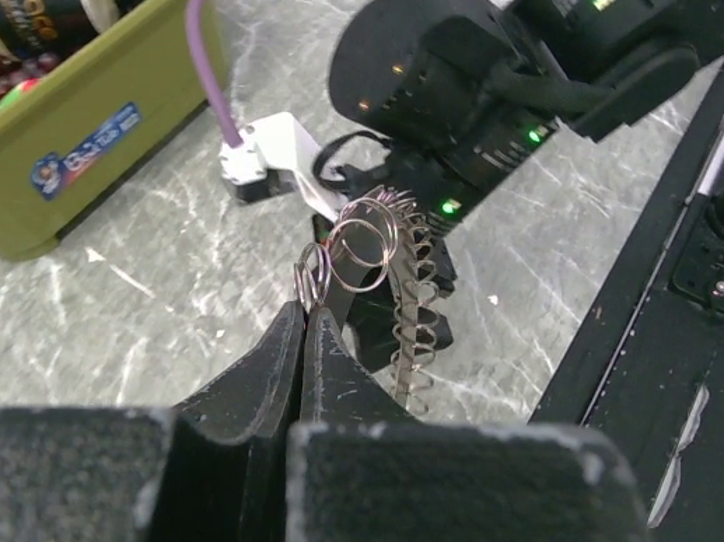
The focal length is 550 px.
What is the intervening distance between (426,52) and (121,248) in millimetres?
414

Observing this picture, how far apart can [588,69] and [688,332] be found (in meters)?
0.318

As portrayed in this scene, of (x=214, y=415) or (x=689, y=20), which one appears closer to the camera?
(x=214, y=415)

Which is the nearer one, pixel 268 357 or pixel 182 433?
pixel 182 433

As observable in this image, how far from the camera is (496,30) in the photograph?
9.09 inches

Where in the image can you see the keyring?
[408,289]

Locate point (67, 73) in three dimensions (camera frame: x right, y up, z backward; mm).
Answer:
(-236, 159, -420)

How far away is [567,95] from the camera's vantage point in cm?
24.3

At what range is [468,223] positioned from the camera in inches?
20.99

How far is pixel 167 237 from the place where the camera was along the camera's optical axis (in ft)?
1.758

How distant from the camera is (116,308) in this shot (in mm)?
499

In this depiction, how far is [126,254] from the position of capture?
1.733 ft

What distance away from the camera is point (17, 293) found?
0.511 m

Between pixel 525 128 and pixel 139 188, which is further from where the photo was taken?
pixel 139 188

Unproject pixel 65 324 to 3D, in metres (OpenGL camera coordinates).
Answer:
(-0.275, -0.050, -0.494)

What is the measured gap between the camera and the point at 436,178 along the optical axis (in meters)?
0.292

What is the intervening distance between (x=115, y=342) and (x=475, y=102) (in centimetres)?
38.7

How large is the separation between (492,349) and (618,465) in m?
0.450
